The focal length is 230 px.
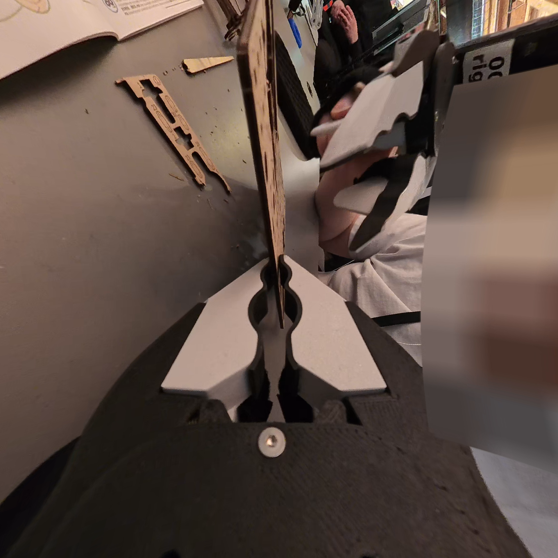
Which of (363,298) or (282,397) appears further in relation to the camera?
(363,298)

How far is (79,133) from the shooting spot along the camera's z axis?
0.347 feet

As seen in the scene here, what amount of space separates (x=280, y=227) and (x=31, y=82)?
125mm

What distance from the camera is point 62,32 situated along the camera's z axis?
0.094 meters

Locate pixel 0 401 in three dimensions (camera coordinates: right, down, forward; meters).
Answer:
(-0.084, 0.037, 0.071)

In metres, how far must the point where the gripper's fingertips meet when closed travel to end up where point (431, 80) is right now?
0.157

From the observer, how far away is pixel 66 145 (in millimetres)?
100

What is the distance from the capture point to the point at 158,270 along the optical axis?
0.125 meters

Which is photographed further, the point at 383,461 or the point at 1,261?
the point at 1,261

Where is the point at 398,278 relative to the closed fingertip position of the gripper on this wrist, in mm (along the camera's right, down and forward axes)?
(179, 14, 198)

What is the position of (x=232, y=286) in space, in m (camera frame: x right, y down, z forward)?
(-0.021, 0.003, 0.105)

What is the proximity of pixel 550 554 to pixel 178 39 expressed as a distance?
0.484 meters

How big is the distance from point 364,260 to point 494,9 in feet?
21.540

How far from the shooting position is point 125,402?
6.2cm

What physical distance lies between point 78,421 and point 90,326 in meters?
0.034

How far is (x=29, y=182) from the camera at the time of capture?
8.7 cm

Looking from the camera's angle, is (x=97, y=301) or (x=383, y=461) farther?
(x=97, y=301)

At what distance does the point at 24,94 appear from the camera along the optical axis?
0.092 metres

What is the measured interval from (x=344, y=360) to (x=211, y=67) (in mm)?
267

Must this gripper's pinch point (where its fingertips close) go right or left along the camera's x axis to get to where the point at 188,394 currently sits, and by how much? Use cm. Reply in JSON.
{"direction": "left", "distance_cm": 2.4}

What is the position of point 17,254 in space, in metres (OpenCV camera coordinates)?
(-0.090, -0.008, 0.081)

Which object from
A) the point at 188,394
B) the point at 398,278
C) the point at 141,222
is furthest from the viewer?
the point at 398,278

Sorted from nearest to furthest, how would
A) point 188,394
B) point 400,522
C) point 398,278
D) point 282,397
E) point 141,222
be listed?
point 400,522
point 188,394
point 141,222
point 282,397
point 398,278

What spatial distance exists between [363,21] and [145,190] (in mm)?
2129

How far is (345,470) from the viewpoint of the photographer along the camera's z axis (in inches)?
1.81

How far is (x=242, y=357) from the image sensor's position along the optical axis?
7.3 cm

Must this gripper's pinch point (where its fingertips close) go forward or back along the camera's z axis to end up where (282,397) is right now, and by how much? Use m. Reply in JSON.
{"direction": "forward", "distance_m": 0.042}
